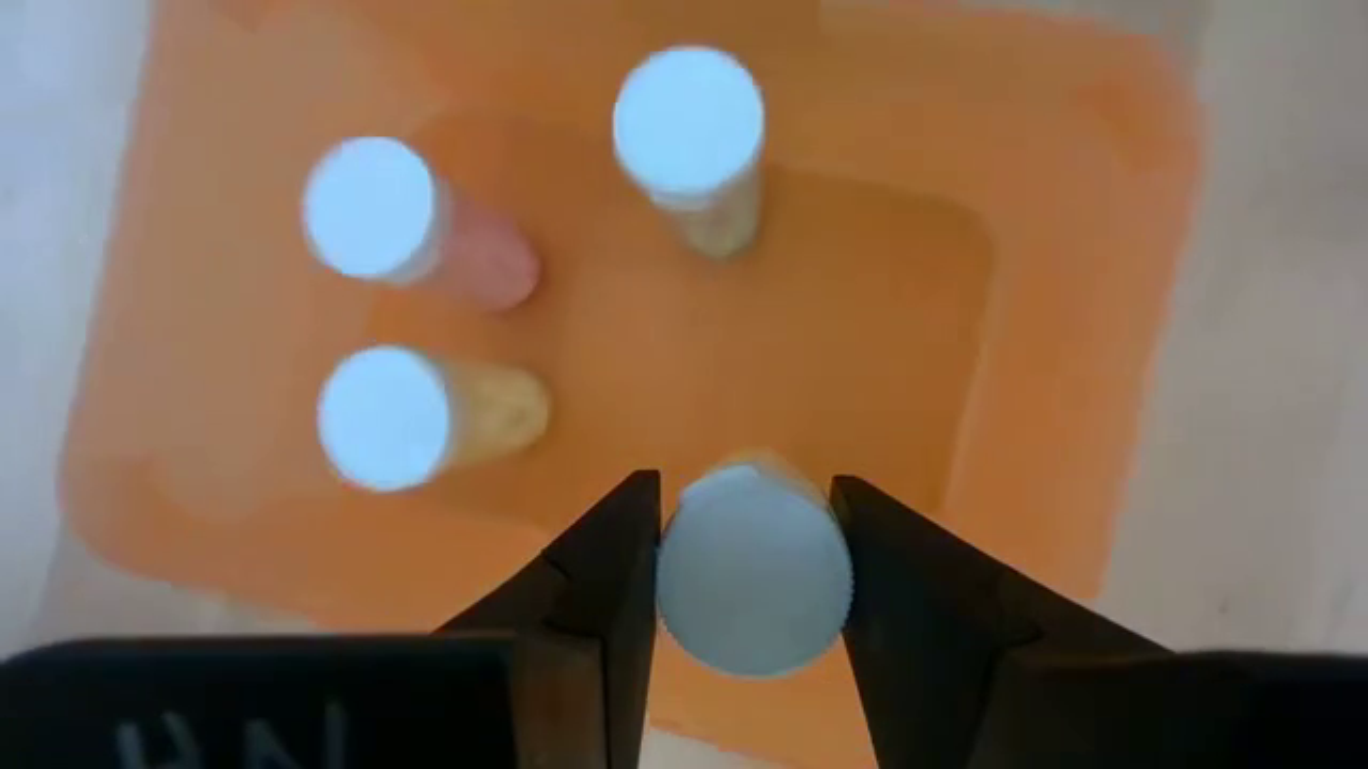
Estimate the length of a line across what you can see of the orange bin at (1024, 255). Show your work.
True span: about 29.8 cm
Edges: (97, 315), (1161, 315)
Span in pixels = 1161 - 97 = 1064 px
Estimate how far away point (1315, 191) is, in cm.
16.3
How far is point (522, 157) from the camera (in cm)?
19.0
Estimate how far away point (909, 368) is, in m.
0.176
